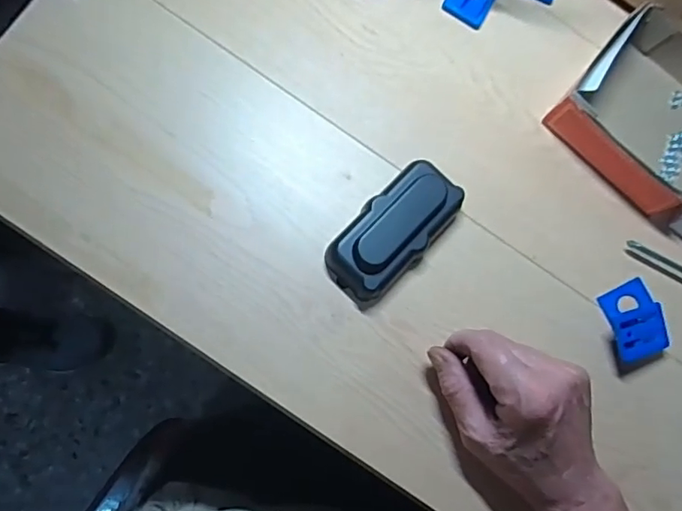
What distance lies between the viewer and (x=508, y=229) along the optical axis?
423mm

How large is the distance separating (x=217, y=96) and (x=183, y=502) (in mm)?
358

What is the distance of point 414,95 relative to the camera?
437 mm

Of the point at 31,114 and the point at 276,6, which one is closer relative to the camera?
the point at 31,114

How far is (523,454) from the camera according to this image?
1.069 ft

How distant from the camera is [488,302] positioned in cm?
40.9

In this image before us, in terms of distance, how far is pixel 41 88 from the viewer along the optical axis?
38.6 cm

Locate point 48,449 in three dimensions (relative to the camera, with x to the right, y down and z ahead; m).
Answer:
(-0.568, 0.375, 0.950)

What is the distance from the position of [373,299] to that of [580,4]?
1.018ft

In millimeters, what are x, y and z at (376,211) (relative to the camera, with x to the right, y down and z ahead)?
(24, -28, 383)

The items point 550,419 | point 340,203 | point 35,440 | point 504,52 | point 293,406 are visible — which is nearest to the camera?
point 550,419

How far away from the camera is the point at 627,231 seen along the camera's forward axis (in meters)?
0.43

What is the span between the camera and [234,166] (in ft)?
1.31

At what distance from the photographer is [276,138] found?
409 millimetres

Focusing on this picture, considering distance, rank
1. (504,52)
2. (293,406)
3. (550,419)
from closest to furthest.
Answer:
(550,419), (293,406), (504,52)

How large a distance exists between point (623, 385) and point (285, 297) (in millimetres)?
258

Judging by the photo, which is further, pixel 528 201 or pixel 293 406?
pixel 528 201

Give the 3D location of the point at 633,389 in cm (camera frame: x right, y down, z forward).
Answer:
(21.3, 10.0, 39.9)

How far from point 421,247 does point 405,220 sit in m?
0.02

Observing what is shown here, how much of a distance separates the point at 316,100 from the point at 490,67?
0.15m

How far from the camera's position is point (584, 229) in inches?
16.96

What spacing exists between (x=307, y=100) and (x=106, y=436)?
0.86 m

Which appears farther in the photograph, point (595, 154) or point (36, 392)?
point (36, 392)
